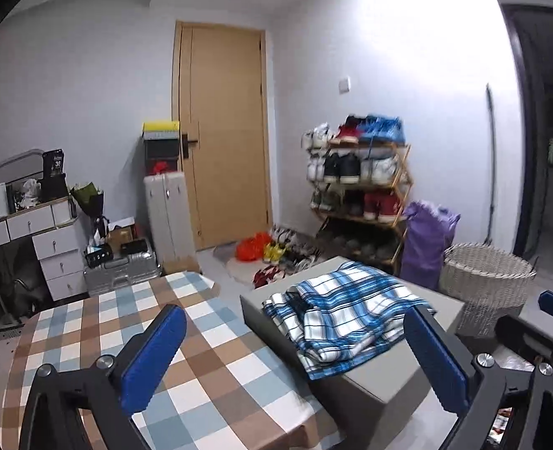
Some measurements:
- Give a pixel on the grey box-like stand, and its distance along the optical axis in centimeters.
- (382, 374), 30.9cm
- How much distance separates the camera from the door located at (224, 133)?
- 206.7cm
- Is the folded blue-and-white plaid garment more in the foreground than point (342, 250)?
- Yes
